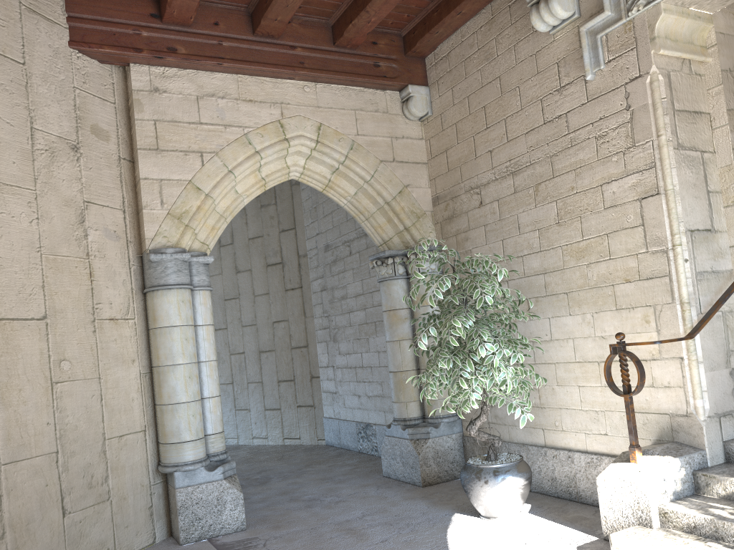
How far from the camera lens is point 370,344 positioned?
19.4ft

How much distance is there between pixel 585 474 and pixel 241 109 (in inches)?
124

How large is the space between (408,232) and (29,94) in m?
2.61

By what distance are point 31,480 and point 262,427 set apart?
4482 mm

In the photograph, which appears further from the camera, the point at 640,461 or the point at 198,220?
the point at 198,220

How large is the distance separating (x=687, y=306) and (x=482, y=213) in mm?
1618

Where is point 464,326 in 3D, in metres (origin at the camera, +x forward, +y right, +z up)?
(3.36, 0.51, -0.11)

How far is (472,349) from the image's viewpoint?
3394 millimetres

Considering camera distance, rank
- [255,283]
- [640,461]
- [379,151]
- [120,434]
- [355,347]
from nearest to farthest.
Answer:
1. [640,461]
2. [120,434]
3. [379,151]
4. [355,347]
5. [255,283]

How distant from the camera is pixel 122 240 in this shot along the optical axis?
3.87 metres

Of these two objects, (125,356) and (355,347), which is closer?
(125,356)

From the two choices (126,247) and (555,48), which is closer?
(555,48)

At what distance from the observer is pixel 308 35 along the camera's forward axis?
4.38 meters

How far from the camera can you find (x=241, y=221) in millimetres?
7652

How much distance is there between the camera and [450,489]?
4.36m

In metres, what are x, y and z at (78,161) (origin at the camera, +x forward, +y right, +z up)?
(3.61, -1.64, 0.81)

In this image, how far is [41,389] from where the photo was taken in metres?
3.19

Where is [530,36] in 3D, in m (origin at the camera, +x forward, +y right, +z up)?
(3.82, 0.99, 1.62)

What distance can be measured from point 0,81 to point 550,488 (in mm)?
3797

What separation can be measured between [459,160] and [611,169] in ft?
4.45

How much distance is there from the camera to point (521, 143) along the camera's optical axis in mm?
3958

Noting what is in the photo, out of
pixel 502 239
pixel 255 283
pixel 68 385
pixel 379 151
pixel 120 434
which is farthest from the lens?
pixel 255 283

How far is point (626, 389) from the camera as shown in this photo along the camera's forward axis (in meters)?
3.00
